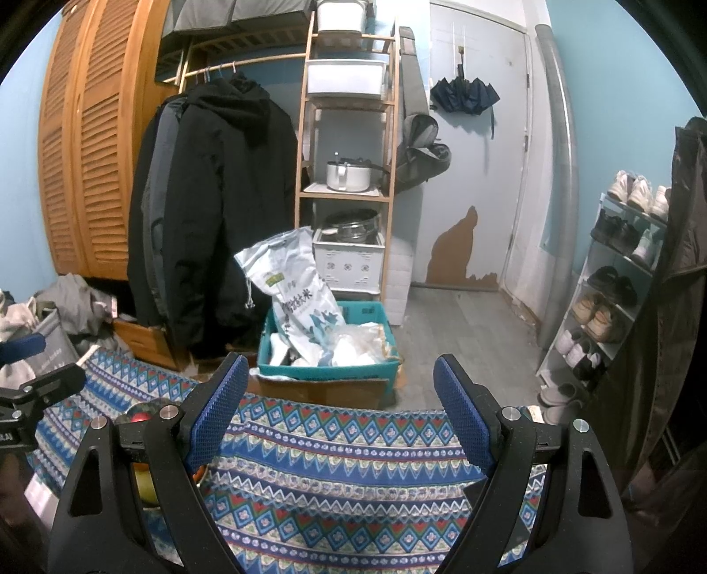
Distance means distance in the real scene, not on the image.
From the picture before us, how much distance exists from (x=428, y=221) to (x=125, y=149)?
1601 mm

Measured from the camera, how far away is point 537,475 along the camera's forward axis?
0.312m

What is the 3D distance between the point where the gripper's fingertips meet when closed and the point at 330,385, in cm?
57.7

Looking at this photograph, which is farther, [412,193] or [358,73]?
[412,193]

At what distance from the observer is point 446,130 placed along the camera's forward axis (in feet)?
4.375

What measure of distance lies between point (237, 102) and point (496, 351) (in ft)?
5.001

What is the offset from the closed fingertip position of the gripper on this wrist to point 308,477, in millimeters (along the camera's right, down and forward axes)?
(-56, 285, 242)

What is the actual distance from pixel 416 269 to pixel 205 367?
1395 mm

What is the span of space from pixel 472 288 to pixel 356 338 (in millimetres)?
1435

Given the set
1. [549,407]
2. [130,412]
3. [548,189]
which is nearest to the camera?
[130,412]

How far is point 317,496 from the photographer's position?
0.342 metres

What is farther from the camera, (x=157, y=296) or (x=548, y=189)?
(x=548, y=189)

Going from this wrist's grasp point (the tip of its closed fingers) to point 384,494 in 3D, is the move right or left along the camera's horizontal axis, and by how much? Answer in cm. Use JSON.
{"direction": "right", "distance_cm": 7.0}

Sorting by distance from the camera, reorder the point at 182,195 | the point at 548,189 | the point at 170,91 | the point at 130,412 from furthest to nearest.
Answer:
the point at 548,189, the point at 170,91, the point at 182,195, the point at 130,412

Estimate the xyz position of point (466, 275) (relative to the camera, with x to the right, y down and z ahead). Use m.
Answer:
(0.870, -0.069, 1.769)

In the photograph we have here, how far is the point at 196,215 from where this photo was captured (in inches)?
23.92

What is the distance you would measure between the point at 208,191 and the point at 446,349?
119.8 cm

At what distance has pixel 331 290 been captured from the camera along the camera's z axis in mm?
906

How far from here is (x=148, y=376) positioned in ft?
1.652

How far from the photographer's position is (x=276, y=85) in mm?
886

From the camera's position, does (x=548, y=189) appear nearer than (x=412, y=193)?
No

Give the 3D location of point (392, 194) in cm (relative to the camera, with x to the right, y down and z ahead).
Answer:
(15.4, -27.8, 79.6)

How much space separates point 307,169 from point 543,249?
57.62 inches

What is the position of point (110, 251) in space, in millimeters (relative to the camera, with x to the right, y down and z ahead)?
(-856, -126, 732)

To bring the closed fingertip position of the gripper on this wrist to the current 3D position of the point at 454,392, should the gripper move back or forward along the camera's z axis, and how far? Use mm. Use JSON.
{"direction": "back", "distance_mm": 40}

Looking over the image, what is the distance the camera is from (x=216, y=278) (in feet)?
2.421

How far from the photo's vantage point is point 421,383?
105.3cm
